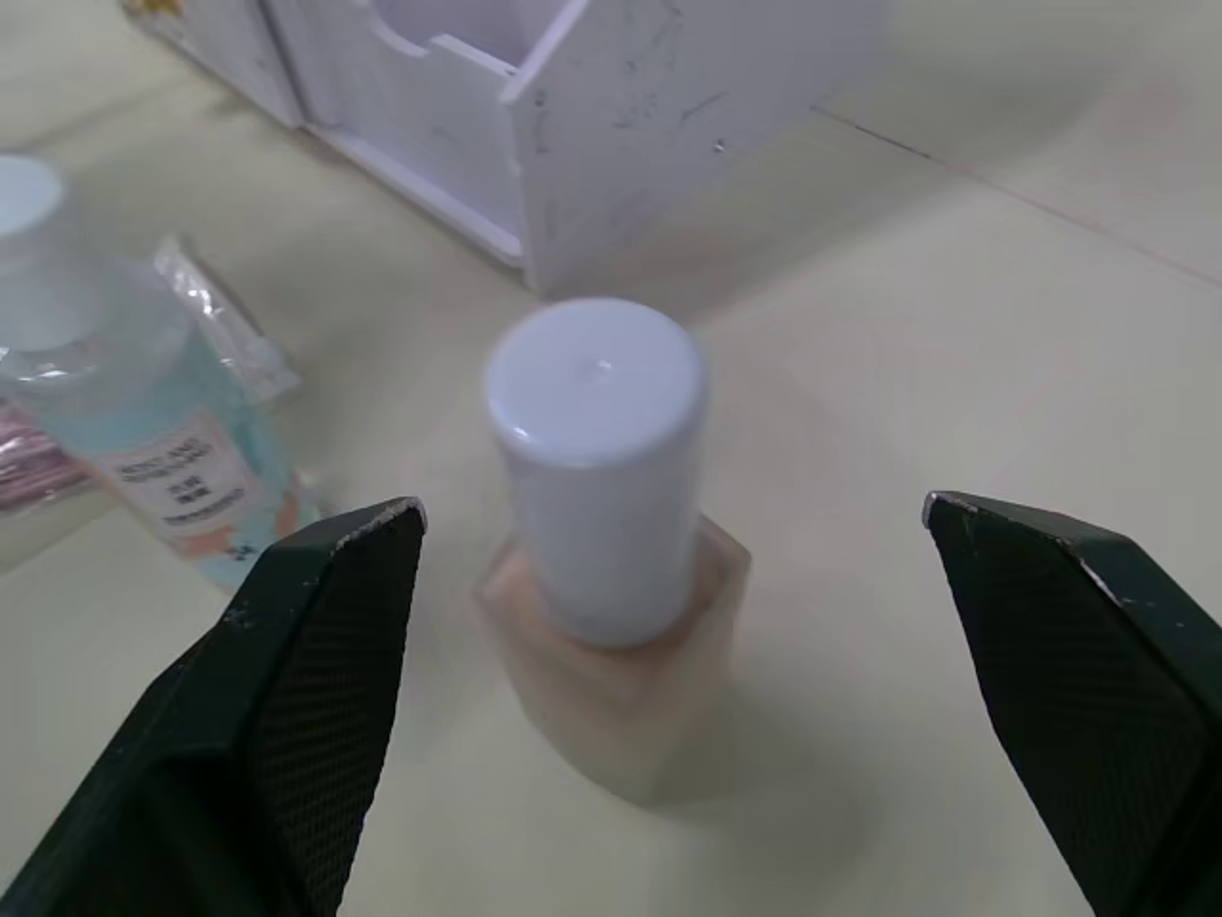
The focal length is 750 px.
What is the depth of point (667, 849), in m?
0.133
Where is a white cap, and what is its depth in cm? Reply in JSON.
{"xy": [48, 297], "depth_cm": 10.7}
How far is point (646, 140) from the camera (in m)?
0.225
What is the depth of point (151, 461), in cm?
13.3
